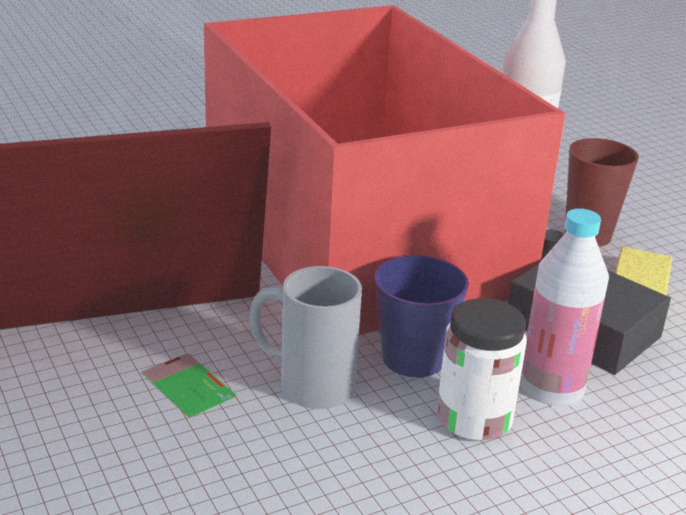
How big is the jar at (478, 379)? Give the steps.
True span ≈ 12.9 cm
Edge pixels: (469, 439), (492, 298)
Span in the image = sqrt((492 - 469)^2 + (439 - 298)^2) = 143 px
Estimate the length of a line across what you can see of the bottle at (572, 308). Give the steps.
True span ≈ 6.3 cm
Edge pixels: (532, 300), (600, 314)
Span in the image = sqrt((600 - 532)^2 + (314 - 300)^2) = 69 px
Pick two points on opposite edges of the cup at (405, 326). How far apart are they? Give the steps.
True span ≈ 12.0 cm
Edge pixels: (392, 369), (429, 256)
Span in the image = sqrt((429 - 392)^2 + (369 - 256)^2) = 119 px
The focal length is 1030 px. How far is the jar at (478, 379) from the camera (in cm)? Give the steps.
Distance from the camera = focal length * true span / span in the image = 1030 * 12.9 / 143 = 92.9 cm
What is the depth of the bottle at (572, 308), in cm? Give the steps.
Distance from the camera = focal length * true span / span in the image = 1030 * 6.3 / 69 = 94.0 cm
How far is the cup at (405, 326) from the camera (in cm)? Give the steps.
Distance from the camera = focal length * true span / span in the image = 1030 * 12.0 / 119 = 103.9 cm
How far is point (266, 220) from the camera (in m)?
1.17
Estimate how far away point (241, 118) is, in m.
1.18
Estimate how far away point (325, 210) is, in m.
1.00
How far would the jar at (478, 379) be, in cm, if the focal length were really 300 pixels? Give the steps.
Distance from the camera = focal length * true span / span in the image = 300 * 12.9 / 143 = 27.1 cm
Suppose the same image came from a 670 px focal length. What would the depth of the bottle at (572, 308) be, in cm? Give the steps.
Distance from the camera = focal length * true span / span in the image = 670 * 6.3 / 69 = 61.2 cm
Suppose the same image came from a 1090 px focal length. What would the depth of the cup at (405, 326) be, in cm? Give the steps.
Distance from the camera = focal length * true span / span in the image = 1090 * 12.0 / 119 = 109.9 cm
